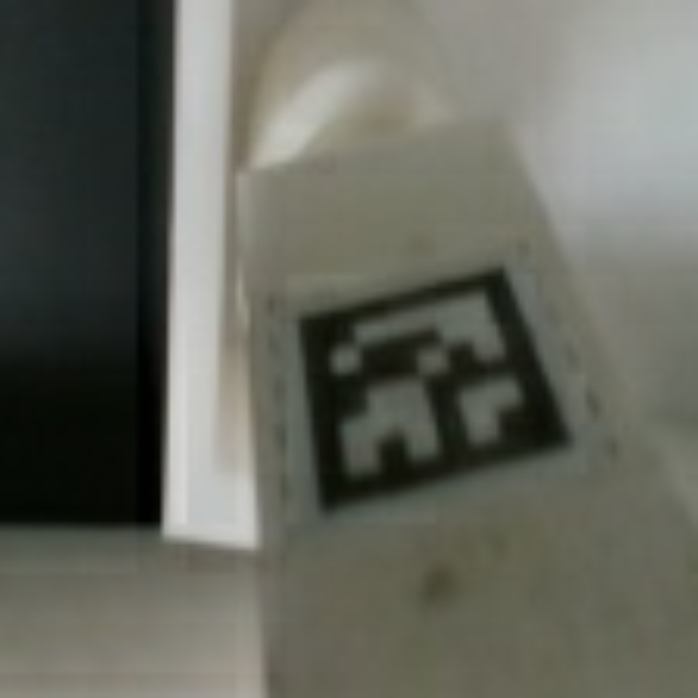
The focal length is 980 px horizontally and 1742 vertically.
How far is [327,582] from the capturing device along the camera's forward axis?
0.224 feet

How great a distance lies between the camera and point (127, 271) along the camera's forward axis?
161 millimetres

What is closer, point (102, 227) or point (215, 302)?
point (215, 302)

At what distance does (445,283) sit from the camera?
92 mm

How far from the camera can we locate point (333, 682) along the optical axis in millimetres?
62

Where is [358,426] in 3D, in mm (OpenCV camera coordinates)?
(1, 4, 80)

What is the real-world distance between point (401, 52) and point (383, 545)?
0.07 metres

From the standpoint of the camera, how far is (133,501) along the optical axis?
0.561ft

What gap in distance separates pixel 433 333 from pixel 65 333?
9.4 centimetres

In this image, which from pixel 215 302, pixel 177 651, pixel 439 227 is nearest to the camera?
pixel 439 227

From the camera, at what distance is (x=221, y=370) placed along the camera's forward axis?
13.7cm

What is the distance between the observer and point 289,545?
72 millimetres

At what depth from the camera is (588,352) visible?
8.3 centimetres

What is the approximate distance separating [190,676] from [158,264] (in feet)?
0.12

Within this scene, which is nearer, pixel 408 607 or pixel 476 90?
pixel 408 607

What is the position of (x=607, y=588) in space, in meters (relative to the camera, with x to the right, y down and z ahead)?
(0.017, 0.009, 0.065)

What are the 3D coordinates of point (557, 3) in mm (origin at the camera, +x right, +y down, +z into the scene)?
(32, -30, 151)

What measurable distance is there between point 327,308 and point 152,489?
8.7 cm

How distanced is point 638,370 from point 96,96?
0.09 meters

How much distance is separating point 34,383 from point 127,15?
0.129 ft

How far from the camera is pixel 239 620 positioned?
6.29 inches

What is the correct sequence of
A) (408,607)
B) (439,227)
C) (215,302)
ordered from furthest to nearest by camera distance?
(215,302)
(439,227)
(408,607)

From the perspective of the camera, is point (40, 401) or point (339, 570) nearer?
point (339, 570)
